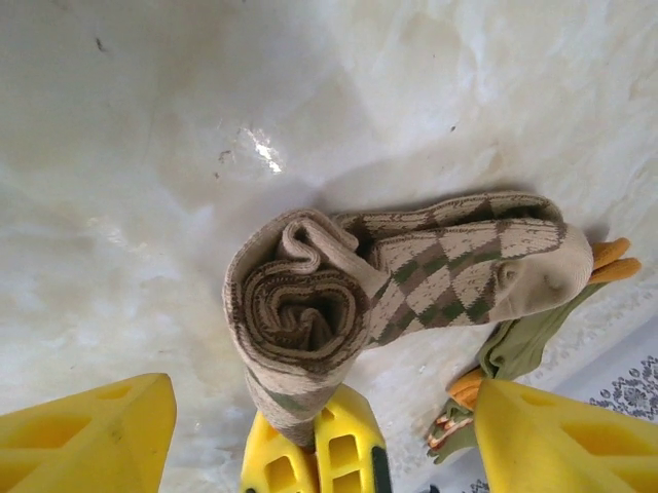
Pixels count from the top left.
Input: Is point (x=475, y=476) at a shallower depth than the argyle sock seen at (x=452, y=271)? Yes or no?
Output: No
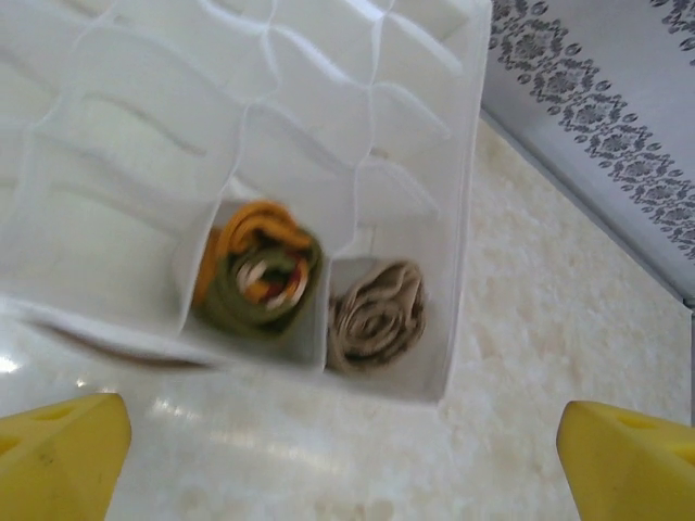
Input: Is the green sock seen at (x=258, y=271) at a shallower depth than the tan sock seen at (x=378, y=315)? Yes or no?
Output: Yes
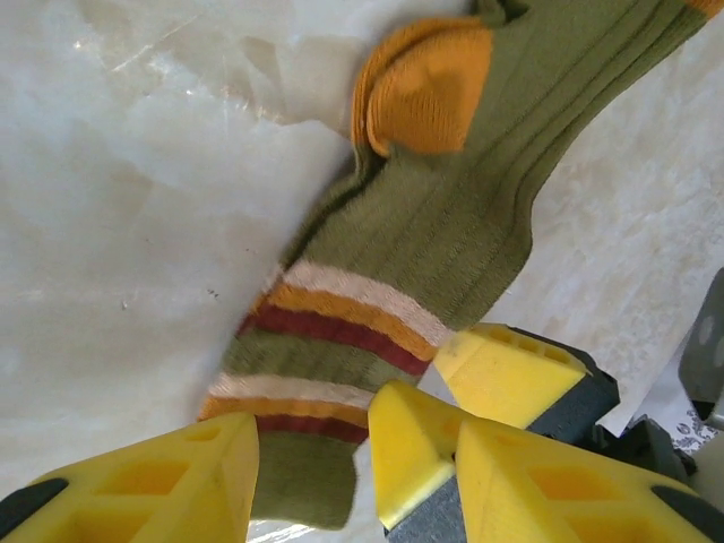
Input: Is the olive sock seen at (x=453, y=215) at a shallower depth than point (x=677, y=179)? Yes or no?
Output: Yes
